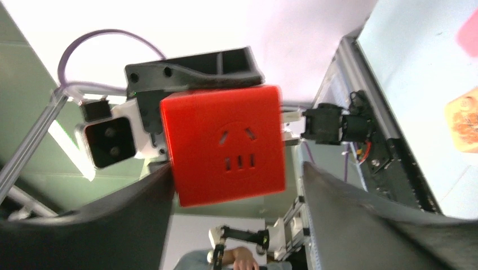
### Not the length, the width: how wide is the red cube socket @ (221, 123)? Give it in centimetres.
5.5 cm.

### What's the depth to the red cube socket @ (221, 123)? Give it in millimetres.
115 mm.

